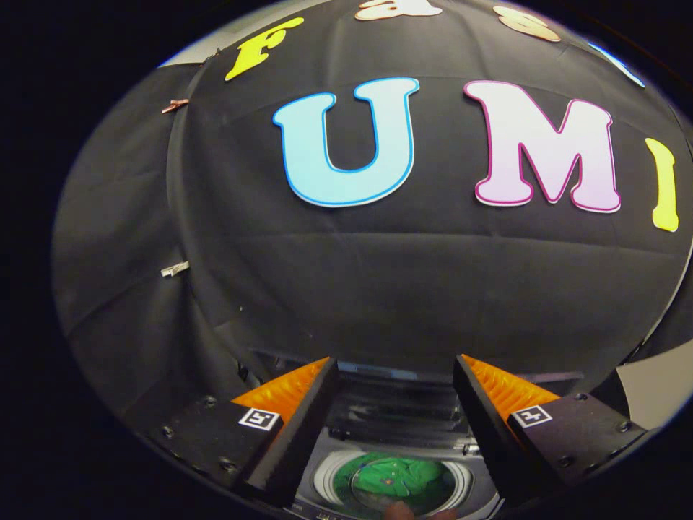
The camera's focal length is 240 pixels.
* **camera depth of pixel (219, 197):** 603 mm
* **range pixel (540, 129) to pixel (219, 197):** 799 mm
* **depth order pixel (489, 229) vs pixel (304, 287) - farther:** pixel (304, 287)
* **camera range to pixel (548, 248):** 342 mm
* **pixel (540, 129)-to-pixel (250, 296) depth gap:** 459 mm
* **Euclidean distance pixel (489, 229) to pixel (304, 287):** 461 mm
* **pixel (304, 215) z-depth:** 521 mm
* **pixel (250, 296) to pixel (548, 248) straight line:** 822 mm
